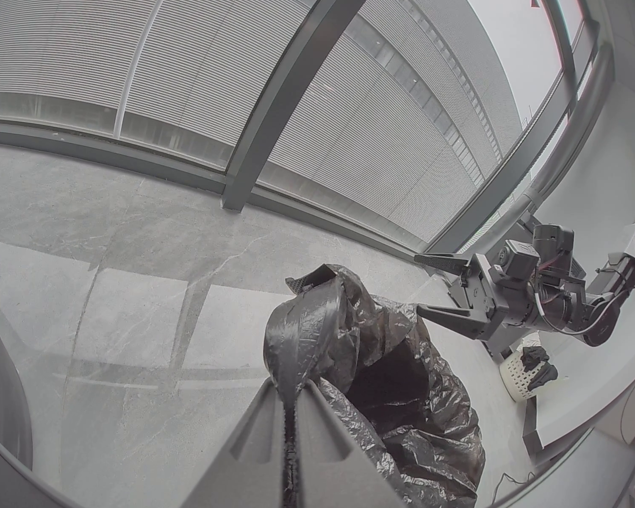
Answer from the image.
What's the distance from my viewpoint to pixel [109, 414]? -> about 15 cm
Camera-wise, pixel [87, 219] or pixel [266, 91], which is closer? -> pixel [87, 219]
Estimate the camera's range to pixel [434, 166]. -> about 99 cm
